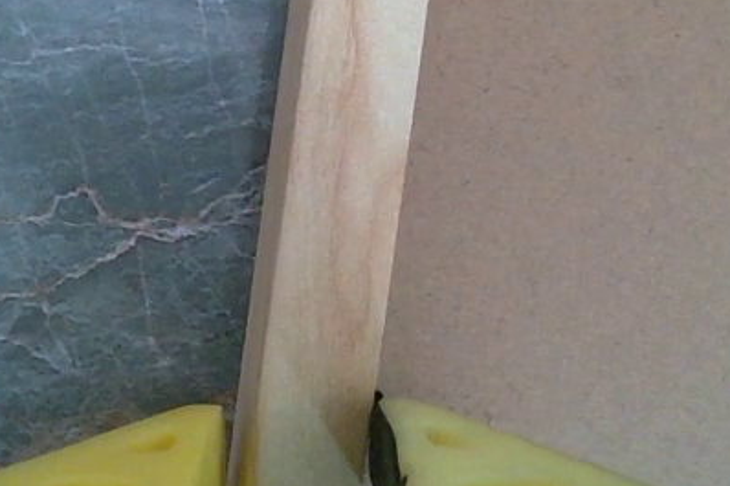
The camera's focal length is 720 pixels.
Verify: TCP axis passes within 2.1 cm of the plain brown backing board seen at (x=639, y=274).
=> no
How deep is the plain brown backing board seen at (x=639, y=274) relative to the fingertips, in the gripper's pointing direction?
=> 1 in
